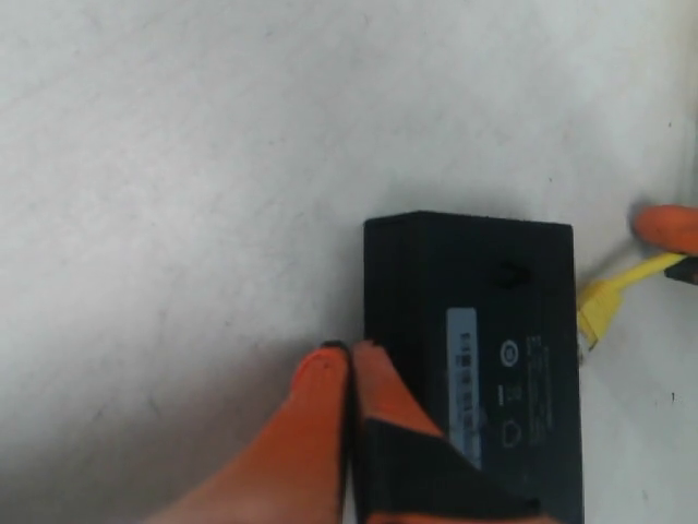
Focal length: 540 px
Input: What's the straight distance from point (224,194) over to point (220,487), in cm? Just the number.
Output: 6.4
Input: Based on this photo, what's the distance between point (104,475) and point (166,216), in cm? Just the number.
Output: 4.9
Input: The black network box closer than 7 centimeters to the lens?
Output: no
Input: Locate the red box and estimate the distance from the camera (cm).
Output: not in this picture
